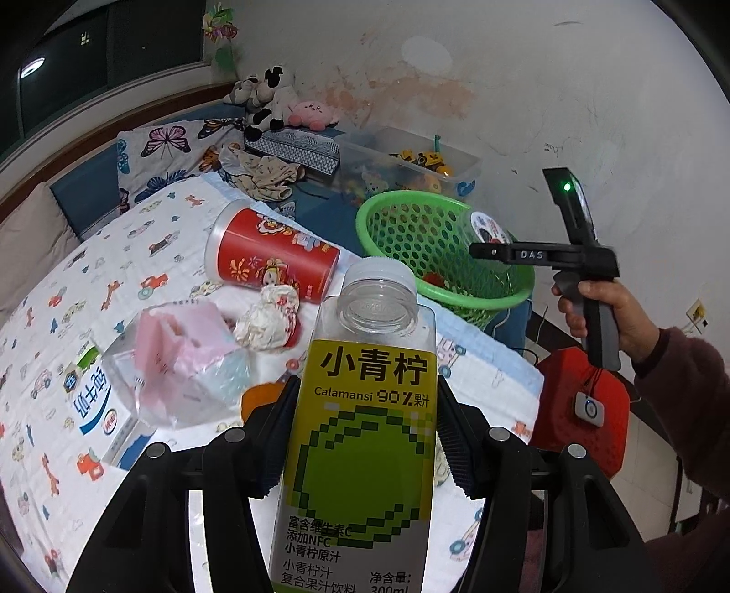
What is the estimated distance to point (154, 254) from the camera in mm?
302

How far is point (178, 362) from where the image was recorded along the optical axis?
0.615 feet

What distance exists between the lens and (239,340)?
207 millimetres

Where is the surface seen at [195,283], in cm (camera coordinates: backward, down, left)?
(-27.9, -3.1, 19.2)

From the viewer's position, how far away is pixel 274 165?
3.225ft

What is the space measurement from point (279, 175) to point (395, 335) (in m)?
1.08

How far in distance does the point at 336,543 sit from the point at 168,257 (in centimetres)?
37.2

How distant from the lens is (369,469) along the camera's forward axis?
0.08m

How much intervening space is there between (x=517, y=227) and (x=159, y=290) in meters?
1.06

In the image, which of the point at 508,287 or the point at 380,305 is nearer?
the point at 380,305

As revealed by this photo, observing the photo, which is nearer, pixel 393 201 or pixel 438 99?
pixel 393 201

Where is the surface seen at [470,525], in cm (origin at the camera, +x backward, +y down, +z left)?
(-15.9, 16.7, -8.2)

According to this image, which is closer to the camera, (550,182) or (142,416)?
(142,416)

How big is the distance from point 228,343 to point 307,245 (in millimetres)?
109

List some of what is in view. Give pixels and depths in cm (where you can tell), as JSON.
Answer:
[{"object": "clear toy bin", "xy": [411, 160]}, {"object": "green mesh basket", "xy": [438, 256]}, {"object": "clear juice bottle", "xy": [365, 402]}, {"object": "pink plastic bag", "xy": [192, 365], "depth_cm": 19.3}, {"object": "red stool", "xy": [580, 411], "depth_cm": 41.7}, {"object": "milk carton", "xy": [91, 402]}]

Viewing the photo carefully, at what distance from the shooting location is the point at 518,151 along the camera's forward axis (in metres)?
0.73

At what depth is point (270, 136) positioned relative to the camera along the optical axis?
1036 millimetres

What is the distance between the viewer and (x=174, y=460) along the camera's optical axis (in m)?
0.06
